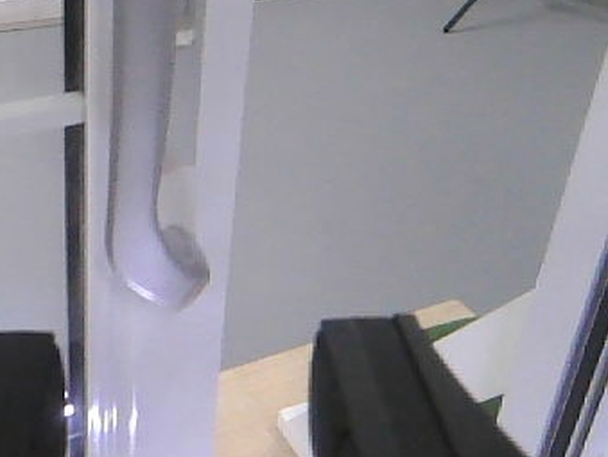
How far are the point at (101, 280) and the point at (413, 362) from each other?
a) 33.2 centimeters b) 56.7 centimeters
a)

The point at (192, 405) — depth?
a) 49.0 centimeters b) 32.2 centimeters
a)

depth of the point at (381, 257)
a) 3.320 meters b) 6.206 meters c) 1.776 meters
c)

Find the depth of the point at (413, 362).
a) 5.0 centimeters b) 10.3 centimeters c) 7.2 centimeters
b)

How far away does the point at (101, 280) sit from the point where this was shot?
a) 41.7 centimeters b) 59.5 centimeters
a)

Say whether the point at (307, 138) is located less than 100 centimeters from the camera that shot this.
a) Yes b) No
b)

